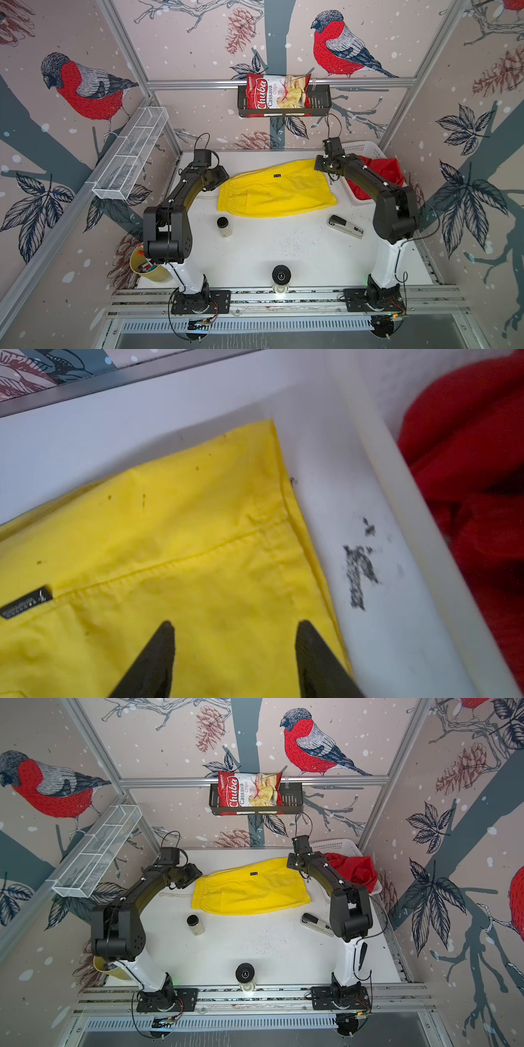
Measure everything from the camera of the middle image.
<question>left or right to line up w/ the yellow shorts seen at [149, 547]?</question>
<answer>left</answer>
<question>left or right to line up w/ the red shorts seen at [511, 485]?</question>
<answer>right</answer>
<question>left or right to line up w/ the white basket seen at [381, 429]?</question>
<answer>right</answer>
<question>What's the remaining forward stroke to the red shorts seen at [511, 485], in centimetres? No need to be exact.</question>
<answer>6</answer>
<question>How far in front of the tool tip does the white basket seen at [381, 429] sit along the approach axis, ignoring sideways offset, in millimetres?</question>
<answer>61</answer>
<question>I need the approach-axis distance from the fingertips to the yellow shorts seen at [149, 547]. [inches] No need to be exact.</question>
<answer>5</answer>
